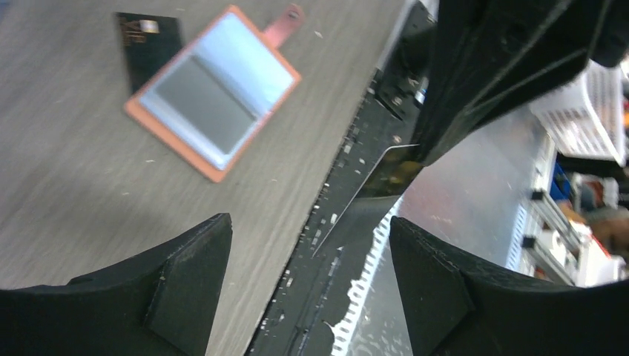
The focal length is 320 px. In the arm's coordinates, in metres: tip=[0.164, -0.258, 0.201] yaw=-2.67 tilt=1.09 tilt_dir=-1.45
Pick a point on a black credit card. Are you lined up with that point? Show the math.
Black credit card: at (149, 33)
Going straight down, the gripper lands at: (201, 215)
Offset right in the image ≈ -0.055 m
Offset up in the image ≈ 0.165 m
Image right, in the arm's axes = (cos(yaw), sin(yaw)) = (cos(-2.67), sin(-2.67)) = (-0.891, -0.454)
Image up, in the arm's axes = (-sin(yaw), cos(yaw)) = (0.454, -0.891)
Move = offset right * image right + offset up * image up = -0.055 * (-0.891, -0.454) + 0.165 * (0.454, -0.891) = (0.124, -0.122) m
Target = tip + move = (0.164, -0.258) + (0.124, -0.122) = (0.288, -0.380) m
Length of the move = sqrt(0.124^2 + (-0.122)^2) = 0.174 m
Lined up (within 0.02 m)? 0.174 >= 0.02, so no
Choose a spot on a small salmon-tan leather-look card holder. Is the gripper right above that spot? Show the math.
Small salmon-tan leather-look card holder: at (211, 99)
Going straight down, the gripper lands at: (201, 215)
Offset right in the image ≈ 0.001 m
Offset up in the image ≈ 0.112 m
Image right, in the arm's axes = (cos(yaw), sin(yaw)) = (cos(-2.67), sin(-2.67)) = (-0.891, -0.454)
Image up, in the arm's axes = (-sin(yaw), cos(yaw)) = (0.454, -0.891)
Move = offset right * image right + offset up * image up = 0.001 * (-0.891, -0.454) + 0.112 * (0.454, -0.891) = (0.050, -0.100) m
Target = tip + move = (0.164, -0.258) + (0.050, -0.100) = (0.214, -0.358) m
Length of the move = sqrt(0.050^2 + (-0.100)^2) = 0.112 m
Lined up (within 0.02 m)? 0.112 >= 0.02, so no
